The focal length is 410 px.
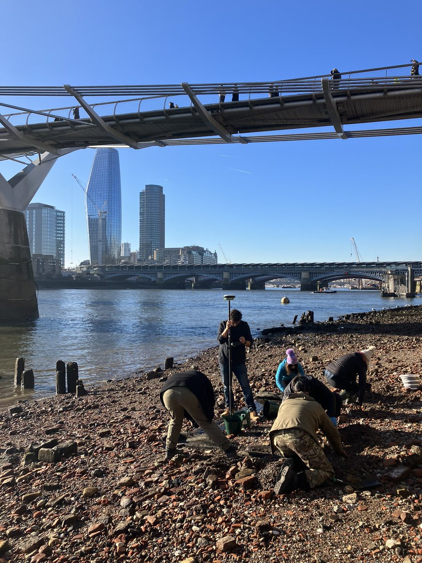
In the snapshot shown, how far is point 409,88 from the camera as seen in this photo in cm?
2277

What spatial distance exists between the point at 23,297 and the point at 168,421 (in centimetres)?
3641

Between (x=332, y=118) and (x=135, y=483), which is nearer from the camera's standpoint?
(x=135, y=483)

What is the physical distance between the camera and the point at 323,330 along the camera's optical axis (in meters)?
26.9

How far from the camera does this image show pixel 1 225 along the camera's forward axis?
3906 cm

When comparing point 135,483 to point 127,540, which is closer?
point 127,540

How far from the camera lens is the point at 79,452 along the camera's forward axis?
6.90 meters

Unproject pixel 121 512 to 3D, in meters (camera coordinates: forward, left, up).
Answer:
(4.72, 1.03, -2.65)

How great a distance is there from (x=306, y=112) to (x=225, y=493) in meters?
27.1

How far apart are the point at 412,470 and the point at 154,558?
9.61ft

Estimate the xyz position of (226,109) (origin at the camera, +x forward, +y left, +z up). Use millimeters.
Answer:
(28047, -1072, 11758)

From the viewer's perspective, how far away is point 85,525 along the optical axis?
15.3ft

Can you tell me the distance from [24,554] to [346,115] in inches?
1148

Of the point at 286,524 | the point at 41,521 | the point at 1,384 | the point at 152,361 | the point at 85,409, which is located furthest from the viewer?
the point at 152,361

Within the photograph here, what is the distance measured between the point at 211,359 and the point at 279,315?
97.5 ft

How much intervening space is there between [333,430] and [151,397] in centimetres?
649

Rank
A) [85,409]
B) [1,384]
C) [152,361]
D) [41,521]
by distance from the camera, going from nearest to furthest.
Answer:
[41,521] < [85,409] < [1,384] < [152,361]

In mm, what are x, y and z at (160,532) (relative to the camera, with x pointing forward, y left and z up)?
(4258, 522, -2596)

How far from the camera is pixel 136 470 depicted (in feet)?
19.0

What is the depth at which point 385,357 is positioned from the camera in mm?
12656

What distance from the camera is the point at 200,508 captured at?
177 inches

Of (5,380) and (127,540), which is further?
(5,380)

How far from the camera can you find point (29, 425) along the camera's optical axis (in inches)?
369
